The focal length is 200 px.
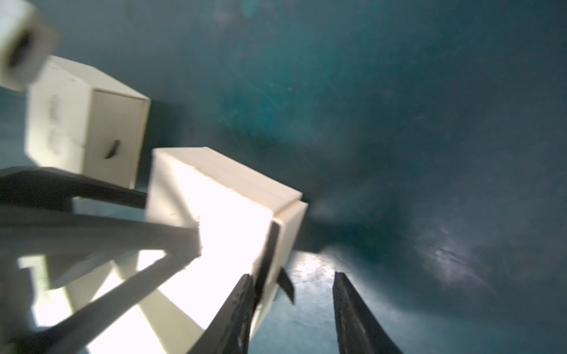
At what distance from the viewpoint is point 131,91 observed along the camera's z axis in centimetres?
15.6

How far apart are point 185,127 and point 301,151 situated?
9.2 cm

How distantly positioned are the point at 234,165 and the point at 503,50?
0.136 m

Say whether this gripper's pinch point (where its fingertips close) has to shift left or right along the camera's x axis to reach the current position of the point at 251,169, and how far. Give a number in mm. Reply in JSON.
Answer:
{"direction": "left", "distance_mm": 21}

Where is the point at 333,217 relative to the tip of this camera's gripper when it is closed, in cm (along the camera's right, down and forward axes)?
(2.7, -2.8, 1.8)

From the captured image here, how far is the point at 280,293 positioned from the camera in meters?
0.132

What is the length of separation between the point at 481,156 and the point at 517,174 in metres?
0.014

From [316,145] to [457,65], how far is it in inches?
2.74

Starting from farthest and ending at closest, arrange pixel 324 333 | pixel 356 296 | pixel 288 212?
pixel 324 333
pixel 288 212
pixel 356 296

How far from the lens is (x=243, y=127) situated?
130 mm

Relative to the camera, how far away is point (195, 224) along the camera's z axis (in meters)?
0.105

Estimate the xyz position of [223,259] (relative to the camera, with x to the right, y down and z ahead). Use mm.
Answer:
(-30, 39, 99)

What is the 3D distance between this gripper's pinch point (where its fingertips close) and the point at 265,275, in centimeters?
1.1

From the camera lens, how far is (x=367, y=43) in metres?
0.099

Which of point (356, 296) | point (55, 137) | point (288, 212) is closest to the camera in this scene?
point (356, 296)

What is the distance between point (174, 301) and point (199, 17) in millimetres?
170

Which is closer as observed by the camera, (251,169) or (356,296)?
(356,296)

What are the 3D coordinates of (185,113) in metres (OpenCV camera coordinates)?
(-0.073, -0.043, 0.147)

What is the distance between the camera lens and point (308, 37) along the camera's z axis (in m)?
0.109

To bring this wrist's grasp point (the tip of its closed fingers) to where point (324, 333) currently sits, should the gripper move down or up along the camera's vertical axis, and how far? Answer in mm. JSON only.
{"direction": "down", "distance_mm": 41}

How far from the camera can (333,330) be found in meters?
0.120

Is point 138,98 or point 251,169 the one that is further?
point 138,98

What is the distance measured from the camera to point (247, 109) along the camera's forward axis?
0.419 ft

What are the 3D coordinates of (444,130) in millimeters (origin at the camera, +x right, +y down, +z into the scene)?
(73, -19, 91)

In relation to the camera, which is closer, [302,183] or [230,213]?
[230,213]

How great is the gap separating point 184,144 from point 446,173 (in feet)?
0.537

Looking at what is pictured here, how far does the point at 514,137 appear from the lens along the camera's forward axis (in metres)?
0.082
